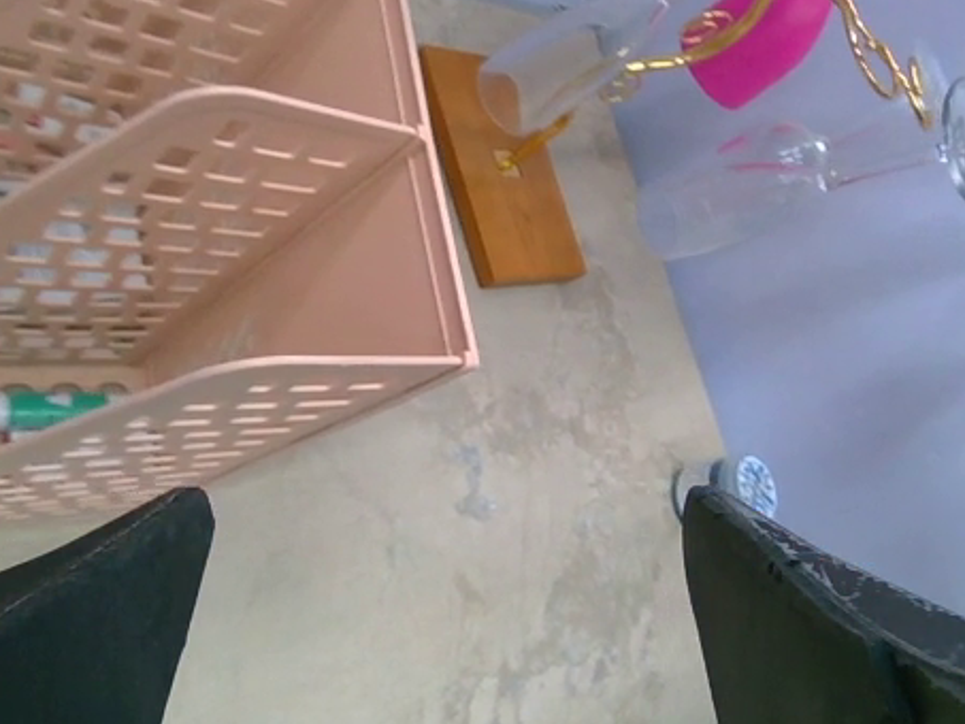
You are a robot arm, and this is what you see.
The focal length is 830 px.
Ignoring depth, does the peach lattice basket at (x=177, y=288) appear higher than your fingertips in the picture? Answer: yes
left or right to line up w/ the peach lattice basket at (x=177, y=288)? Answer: left
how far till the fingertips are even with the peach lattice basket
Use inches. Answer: roughly 7.5 inches
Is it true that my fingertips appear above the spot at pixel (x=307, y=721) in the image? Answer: yes
